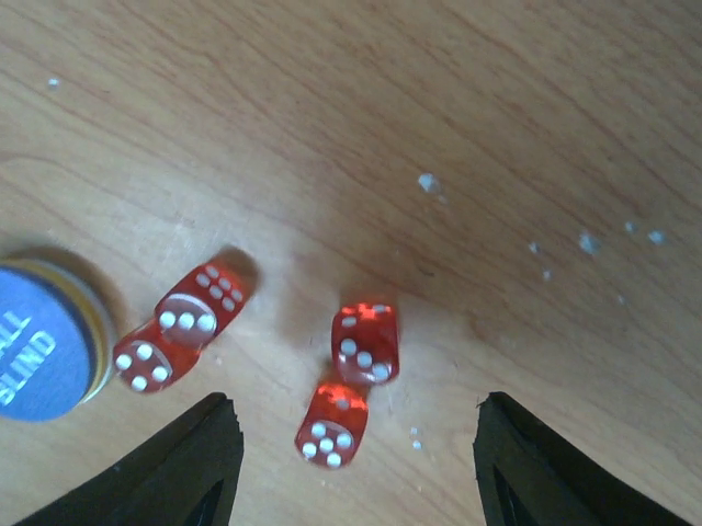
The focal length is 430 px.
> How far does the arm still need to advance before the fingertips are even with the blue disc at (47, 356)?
2.0 cm
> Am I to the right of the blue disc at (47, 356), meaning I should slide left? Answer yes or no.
yes
